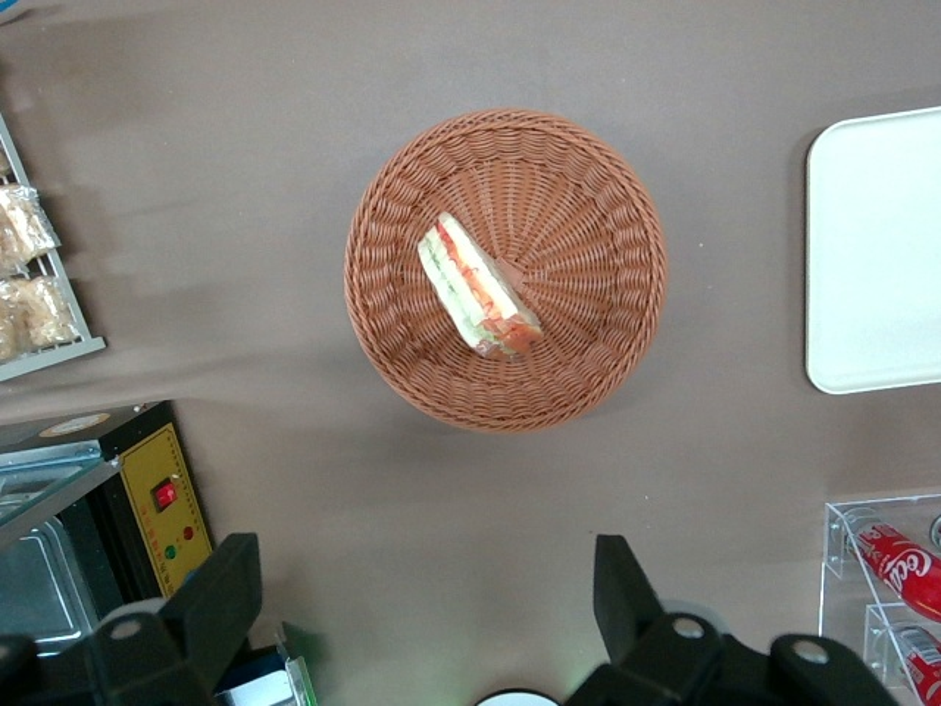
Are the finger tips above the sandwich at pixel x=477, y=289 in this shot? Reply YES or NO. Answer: NO.
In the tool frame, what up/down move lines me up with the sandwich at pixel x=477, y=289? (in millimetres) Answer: It's 59 mm up.
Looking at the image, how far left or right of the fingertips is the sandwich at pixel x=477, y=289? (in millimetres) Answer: Maybe 16 mm to the right.
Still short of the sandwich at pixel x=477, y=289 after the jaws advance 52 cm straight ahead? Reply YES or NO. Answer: NO
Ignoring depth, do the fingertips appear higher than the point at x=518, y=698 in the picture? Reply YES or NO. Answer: YES.
